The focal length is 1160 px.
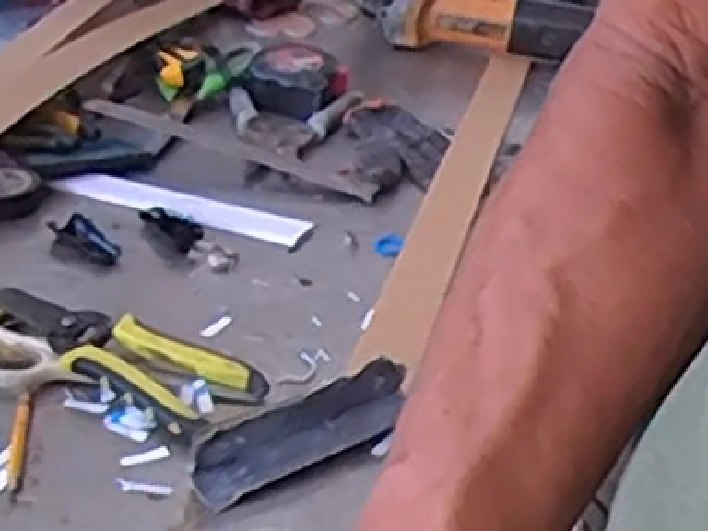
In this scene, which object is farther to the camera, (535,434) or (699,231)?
(699,231)

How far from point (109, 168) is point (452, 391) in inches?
24.62

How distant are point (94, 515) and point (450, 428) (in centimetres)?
30.3

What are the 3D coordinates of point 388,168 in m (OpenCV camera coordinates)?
(0.026, -0.075, 0.906)

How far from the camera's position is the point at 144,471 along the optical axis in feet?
1.930

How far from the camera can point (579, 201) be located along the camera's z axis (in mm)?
340

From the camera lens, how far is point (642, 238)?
0.337m

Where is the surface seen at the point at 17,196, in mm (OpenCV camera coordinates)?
(-243, -50, 830)

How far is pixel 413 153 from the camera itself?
0.939 metres

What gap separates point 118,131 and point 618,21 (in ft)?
2.125

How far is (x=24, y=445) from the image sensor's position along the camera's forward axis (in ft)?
1.955

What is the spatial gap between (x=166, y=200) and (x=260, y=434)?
0.965 feet

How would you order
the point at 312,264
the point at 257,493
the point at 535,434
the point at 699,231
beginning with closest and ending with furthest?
the point at 535,434, the point at 699,231, the point at 257,493, the point at 312,264

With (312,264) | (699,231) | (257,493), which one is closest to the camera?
(699,231)

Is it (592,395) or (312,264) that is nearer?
(592,395)

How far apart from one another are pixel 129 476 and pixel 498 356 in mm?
315

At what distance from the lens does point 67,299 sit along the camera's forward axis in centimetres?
73.5

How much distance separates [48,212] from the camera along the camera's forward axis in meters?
0.825

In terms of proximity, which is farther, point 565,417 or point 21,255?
point 21,255

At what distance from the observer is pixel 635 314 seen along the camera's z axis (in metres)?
0.330

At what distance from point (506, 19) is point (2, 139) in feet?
1.781

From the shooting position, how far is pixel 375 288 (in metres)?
0.767

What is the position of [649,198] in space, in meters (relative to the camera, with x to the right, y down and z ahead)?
(0.085, -0.019, 0.340)
